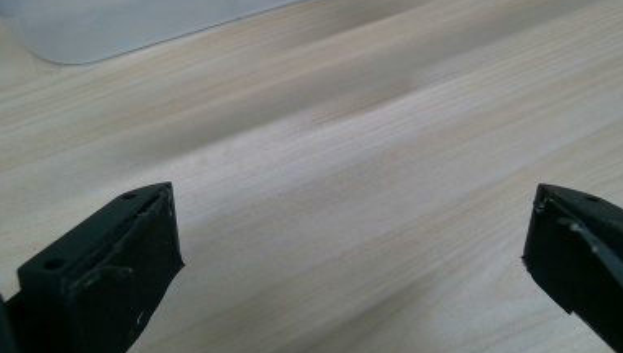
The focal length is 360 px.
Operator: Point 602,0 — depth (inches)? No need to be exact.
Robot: around 7 in
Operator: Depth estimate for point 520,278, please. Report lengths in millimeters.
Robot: around 131 mm
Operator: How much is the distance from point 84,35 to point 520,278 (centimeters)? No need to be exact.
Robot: around 21 cm
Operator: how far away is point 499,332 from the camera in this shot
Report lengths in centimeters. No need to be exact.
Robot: around 12 cm
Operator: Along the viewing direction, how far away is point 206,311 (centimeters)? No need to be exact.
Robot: around 12 cm
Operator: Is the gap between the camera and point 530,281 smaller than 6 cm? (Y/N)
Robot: N
